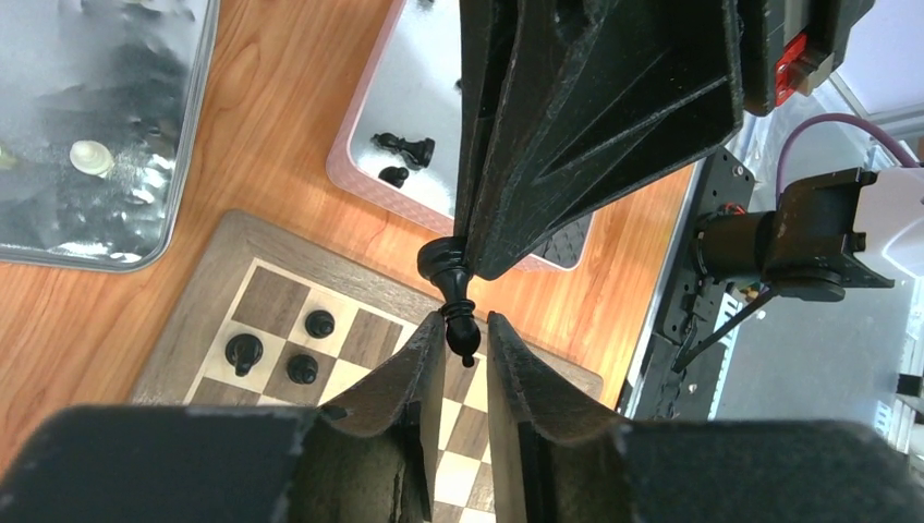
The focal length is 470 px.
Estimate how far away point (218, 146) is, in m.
0.26
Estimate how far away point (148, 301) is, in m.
0.24
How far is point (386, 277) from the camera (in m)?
0.28
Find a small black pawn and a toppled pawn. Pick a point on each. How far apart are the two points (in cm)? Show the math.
Small black pawn: at (303, 364), depth ~ 25.1 cm
Toppled pawn: at (415, 151), depth ~ 29.9 cm
Difference across the image ~ 13.6 cm
Depth difference = 29.9 - 25.1 = 4.8 cm
Total distance = sqrt(difference across the image**2 + depth difference**2) = sqrt(13.6**2 + 4.8**2) = 14.4 cm
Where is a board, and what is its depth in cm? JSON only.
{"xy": [267, 278], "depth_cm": 24.9}
